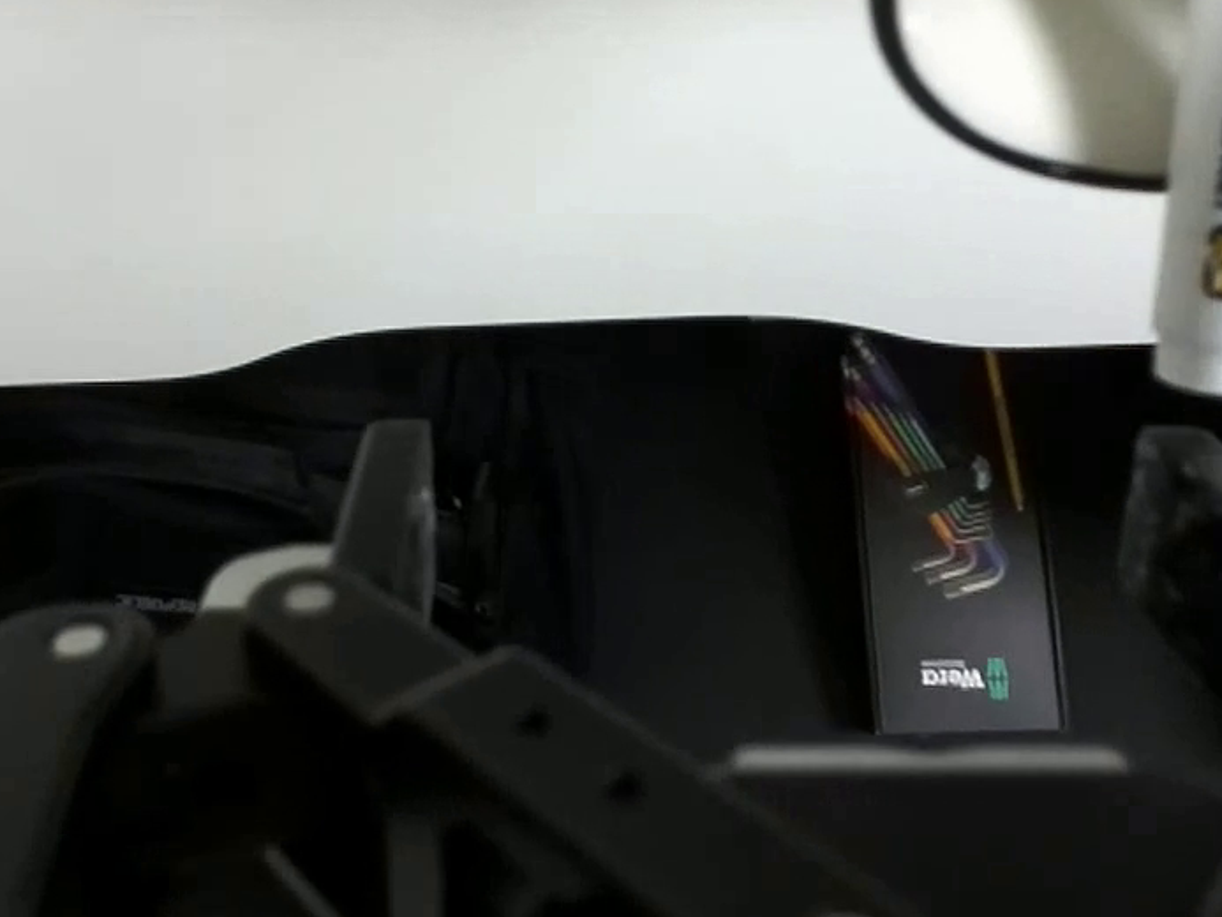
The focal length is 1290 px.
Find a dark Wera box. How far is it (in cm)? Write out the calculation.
Pixel: (947, 517)
Opposite edges: (861, 542), (1038, 524)
Size in the image = sqrt((1038 - 861)^2 + (542 - 524)^2) = 178 px
Physical size ≈ 9.2 cm
Distance = focal length * physical size / size in the image = 1290 * 9.2 / 178 = 66.7 cm
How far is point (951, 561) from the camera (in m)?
0.66
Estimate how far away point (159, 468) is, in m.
0.55
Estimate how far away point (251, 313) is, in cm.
38.5
